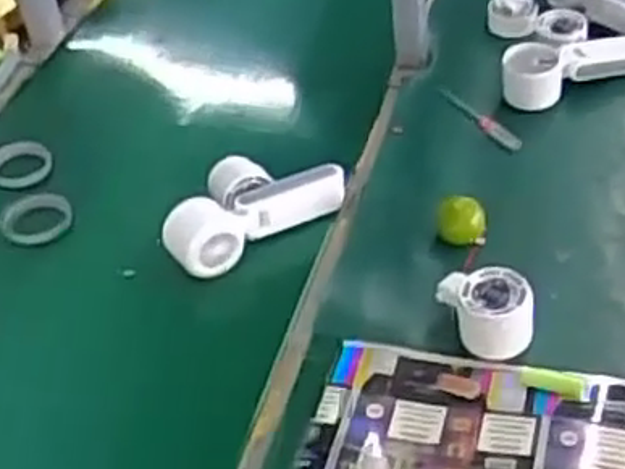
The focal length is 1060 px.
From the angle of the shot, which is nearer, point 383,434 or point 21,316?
point 383,434

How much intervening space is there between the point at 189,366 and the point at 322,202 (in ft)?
0.716

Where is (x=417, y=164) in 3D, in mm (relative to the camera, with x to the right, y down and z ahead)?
(99, -66, 987)

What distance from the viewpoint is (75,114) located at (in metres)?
1.139

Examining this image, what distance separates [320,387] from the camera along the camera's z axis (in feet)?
2.688

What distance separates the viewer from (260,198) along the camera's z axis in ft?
3.093

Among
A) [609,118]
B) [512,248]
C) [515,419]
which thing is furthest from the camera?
[609,118]

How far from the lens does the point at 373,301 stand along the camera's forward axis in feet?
2.904

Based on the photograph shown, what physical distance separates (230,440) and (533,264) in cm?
37.2

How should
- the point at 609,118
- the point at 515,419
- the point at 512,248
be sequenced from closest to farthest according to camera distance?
the point at 515,419 < the point at 512,248 < the point at 609,118

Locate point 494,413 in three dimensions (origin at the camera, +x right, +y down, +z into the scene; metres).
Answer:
(0.136, 0.133, 0.780)

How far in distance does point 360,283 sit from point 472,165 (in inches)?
6.72

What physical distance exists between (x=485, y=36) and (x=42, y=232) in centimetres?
49.0

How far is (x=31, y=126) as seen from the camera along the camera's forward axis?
3.600ft

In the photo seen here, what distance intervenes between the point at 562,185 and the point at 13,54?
2.095 ft

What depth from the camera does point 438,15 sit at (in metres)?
1.176

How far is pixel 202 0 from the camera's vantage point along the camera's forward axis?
1.607m

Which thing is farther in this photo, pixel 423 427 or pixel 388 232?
pixel 388 232

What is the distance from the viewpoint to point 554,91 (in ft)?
3.342

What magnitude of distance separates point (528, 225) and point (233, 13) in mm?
850

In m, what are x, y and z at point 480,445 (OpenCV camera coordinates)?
(0.122, 0.153, 0.763)

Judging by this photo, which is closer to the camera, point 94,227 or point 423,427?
point 423,427

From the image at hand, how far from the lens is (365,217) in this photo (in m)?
0.952
